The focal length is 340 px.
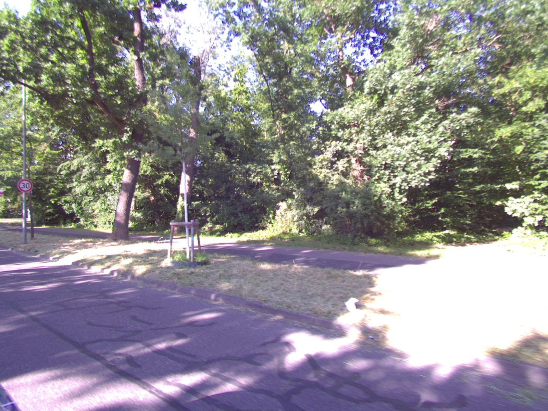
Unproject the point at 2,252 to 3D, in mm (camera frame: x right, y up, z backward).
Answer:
(-11302, -1902, -13520)

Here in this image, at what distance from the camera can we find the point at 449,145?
37.7ft

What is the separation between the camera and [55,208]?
33.3m

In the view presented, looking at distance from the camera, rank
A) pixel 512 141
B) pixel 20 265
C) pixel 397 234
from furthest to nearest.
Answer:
pixel 397 234, pixel 512 141, pixel 20 265

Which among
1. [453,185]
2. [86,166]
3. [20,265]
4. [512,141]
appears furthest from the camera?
[86,166]

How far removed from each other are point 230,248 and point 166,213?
1208cm

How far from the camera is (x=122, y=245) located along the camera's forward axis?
13.7 meters

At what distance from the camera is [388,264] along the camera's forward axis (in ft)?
29.1

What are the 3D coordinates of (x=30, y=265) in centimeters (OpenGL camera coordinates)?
(-734, -177, -986)

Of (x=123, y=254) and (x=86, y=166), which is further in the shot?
(x=86, y=166)

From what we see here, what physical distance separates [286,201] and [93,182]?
50.4 ft

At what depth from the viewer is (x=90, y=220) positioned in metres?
26.8

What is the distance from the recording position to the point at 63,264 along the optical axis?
1021 centimetres

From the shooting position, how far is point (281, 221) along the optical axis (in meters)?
17.2

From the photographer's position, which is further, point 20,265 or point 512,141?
point 512,141

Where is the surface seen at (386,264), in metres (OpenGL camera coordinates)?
(2.84, -1.45, -8.90)

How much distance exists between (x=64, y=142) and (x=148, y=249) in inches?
790

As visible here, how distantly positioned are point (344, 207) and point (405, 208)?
11.0 feet

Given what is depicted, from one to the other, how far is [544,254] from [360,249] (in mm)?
5062

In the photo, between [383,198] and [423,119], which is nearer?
[423,119]

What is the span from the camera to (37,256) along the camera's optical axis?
12022mm

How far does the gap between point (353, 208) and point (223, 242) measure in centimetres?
563

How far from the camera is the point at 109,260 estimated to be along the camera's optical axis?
31.7 feet
